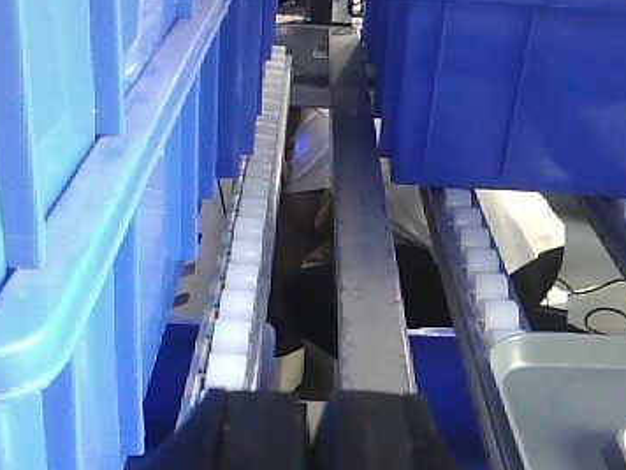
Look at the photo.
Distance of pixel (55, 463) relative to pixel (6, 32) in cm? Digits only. 12.9
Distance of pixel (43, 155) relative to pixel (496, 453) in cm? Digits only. 28.8
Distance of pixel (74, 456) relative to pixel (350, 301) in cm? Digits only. 27.9
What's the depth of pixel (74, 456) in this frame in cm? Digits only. 27.7
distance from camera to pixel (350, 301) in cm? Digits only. 53.5
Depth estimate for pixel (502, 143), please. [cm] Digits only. 69.9
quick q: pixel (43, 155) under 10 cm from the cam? Nope.
